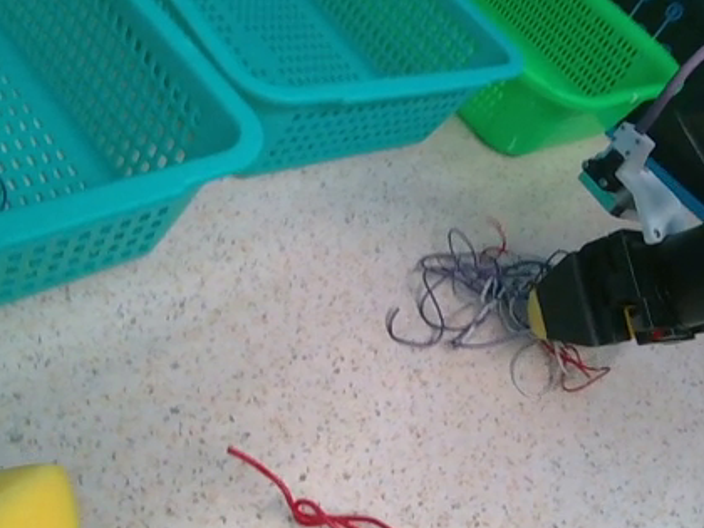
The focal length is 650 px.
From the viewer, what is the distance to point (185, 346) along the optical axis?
1.196ft

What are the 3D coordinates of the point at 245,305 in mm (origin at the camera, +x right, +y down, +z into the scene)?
(-63, 25, 396)

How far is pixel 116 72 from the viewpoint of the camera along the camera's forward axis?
39.1cm

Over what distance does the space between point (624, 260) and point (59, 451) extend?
1.022 ft

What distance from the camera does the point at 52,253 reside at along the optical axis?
31.2cm

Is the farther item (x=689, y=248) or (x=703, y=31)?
(x=703, y=31)

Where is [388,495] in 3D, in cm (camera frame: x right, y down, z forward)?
(2.0, 12.4, 34.9)

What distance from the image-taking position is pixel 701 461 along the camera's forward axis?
17.54 inches

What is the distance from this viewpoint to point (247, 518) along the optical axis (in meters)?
0.32

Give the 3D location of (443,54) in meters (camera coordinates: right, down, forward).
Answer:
(0.078, -0.177, 0.549)

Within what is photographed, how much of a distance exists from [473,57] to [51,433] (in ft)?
1.34

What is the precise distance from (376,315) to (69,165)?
21.4cm

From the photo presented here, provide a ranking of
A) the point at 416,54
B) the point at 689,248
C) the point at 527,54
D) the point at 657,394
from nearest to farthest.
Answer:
the point at 689,248, the point at 657,394, the point at 416,54, the point at 527,54

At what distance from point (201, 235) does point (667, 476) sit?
0.35 metres

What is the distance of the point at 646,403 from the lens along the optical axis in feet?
1.52

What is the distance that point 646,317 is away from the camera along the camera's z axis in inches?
14.23

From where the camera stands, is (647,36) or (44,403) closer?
(44,403)

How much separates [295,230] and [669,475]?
0.30 m

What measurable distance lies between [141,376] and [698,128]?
0.31 m

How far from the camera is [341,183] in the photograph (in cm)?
50.0

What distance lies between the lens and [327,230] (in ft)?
1.52

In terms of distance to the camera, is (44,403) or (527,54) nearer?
(44,403)

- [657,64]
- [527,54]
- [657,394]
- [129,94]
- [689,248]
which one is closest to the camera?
[689,248]
